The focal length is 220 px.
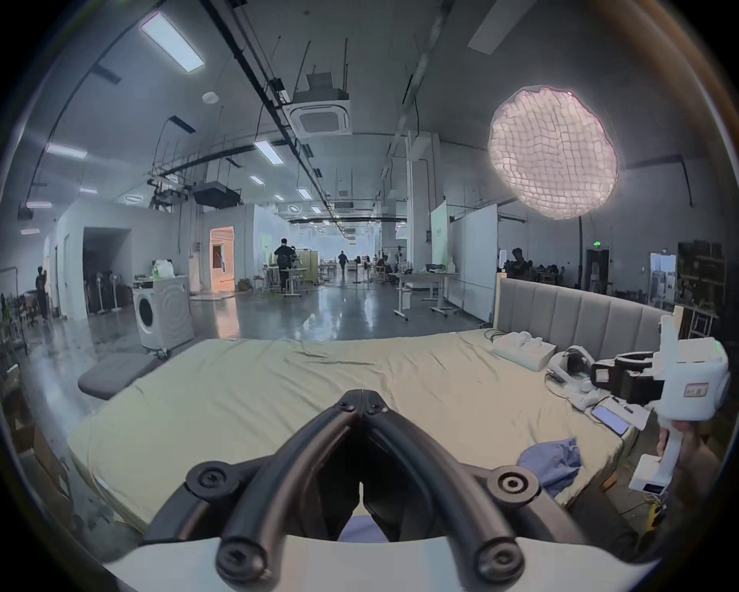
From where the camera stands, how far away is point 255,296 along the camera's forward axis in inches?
221.28

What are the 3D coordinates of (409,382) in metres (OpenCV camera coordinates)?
(0.151, 0.324, 0.779)

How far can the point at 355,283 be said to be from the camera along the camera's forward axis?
23.933ft

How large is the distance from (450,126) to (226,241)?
26.760 ft

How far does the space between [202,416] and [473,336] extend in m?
1.389

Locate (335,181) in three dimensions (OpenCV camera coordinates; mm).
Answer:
(-1293, -4342, 7457)

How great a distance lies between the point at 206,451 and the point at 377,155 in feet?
27.156

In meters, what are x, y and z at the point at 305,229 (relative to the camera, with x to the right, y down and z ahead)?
(-2.260, -2.358, 7.250)

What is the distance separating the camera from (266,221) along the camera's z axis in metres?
6.773

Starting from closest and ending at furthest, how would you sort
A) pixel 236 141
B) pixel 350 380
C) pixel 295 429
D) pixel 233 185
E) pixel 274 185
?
pixel 295 429, pixel 350 380, pixel 236 141, pixel 233 185, pixel 274 185

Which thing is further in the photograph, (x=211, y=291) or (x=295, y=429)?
(x=211, y=291)

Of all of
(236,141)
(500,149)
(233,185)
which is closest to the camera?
(500,149)

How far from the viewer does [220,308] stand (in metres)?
4.319

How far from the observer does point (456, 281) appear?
4189mm

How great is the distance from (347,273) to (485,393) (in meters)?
6.896

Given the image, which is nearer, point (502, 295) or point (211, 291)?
point (502, 295)

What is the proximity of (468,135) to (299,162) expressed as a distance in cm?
519.9

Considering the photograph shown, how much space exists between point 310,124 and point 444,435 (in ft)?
13.609

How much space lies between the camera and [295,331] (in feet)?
9.822

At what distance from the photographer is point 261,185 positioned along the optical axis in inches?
255.82

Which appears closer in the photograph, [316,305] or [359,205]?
[316,305]

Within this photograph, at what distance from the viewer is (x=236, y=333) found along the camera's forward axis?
2.735m

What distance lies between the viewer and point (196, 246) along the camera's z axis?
5.896m
